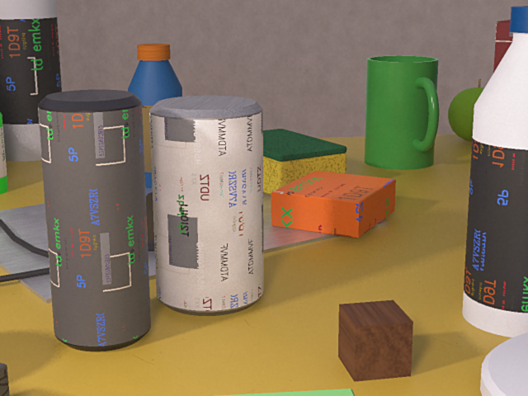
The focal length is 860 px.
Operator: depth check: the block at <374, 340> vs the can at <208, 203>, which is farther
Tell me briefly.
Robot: Farther: the can
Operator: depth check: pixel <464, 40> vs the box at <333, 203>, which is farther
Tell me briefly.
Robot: Farther: pixel <464, 40>
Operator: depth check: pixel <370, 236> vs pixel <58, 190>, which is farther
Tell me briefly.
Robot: Farther: pixel <370, 236>
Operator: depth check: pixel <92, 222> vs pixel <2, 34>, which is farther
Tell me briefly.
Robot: Farther: pixel <2, 34>
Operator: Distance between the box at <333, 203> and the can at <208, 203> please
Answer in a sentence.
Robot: I'd say 18.1 centimetres.
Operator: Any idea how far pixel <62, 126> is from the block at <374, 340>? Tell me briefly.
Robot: Best guess: 18.6 centimetres.
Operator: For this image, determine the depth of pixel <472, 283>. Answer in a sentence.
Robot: Its depth is about 48.6 centimetres.
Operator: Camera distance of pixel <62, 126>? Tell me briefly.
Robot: Roughly 42.5 centimetres.
